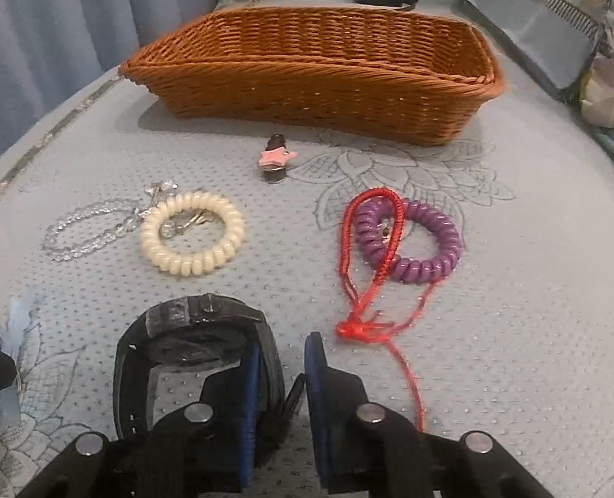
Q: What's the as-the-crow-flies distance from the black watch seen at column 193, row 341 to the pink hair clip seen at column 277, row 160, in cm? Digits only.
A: 13.0
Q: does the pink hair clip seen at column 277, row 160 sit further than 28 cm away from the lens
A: nope
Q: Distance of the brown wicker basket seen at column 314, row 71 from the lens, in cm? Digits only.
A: 19.1
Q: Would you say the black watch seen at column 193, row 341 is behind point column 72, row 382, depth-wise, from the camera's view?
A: nope
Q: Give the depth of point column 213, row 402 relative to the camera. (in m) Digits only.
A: 0.082
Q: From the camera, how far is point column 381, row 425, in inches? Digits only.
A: 2.9
